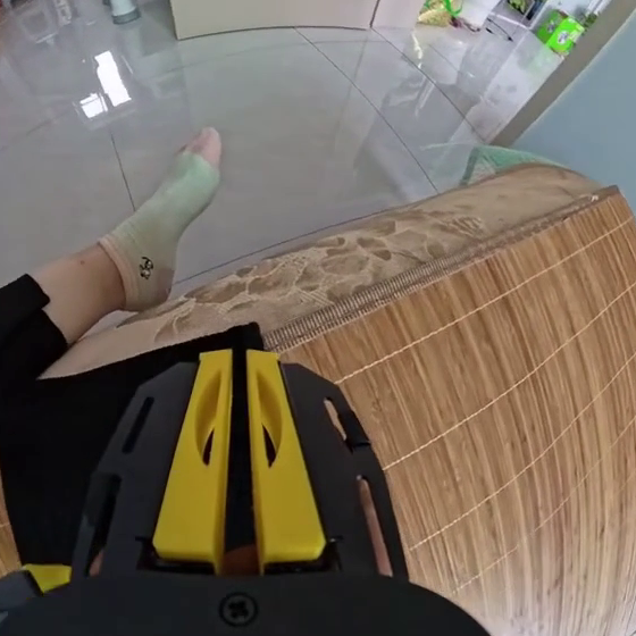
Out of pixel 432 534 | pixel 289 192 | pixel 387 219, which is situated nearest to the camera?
pixel 432 534

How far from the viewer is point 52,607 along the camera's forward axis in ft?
0.082

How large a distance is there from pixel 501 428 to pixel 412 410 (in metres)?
0.092

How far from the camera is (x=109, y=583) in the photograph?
0.110ft

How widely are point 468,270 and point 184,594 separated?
0.294 metres

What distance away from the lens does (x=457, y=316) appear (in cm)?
25.8

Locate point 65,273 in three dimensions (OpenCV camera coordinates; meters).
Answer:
(-0.265, -0.060, 0.269)

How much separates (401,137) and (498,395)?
4.044 ft

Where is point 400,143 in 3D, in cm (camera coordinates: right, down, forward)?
(34.5, -68.6, 117.2)

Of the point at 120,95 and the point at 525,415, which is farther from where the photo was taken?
the point at 120,95

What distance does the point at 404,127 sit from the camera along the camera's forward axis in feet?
3.964

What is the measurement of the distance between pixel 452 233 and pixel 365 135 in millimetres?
1062

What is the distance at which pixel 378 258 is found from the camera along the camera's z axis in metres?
0.276

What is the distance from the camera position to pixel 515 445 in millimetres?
244

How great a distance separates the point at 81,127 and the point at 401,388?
154.4cm

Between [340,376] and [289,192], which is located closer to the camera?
[340,376]

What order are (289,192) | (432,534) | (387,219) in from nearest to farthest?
(432,534) → (387,219) → (289,192)

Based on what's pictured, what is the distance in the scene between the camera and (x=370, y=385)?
9.07 inches

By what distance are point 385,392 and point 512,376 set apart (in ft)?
0.419

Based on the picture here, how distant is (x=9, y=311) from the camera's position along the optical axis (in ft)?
0.723

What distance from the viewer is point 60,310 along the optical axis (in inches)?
10.05

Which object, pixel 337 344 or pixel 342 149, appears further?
pixel 342 149

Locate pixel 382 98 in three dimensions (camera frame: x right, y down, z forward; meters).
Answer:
(0.322, -0.966, 1.247)
